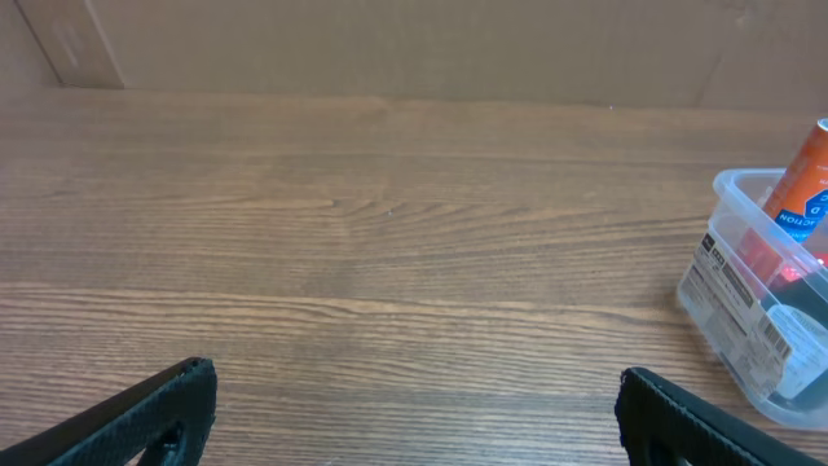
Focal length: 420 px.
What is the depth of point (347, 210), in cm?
38.9
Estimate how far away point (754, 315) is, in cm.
23.4
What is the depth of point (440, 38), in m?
0.531
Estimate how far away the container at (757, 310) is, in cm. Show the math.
True size ~ 14.1 cm
Opposite edges: (752, 170), (752, 403)
Size in the image = 403 - 170 = 233 px
Distance = focal length * true size / size in the image = 420 * 14.1 / 233 = 25.4 cm
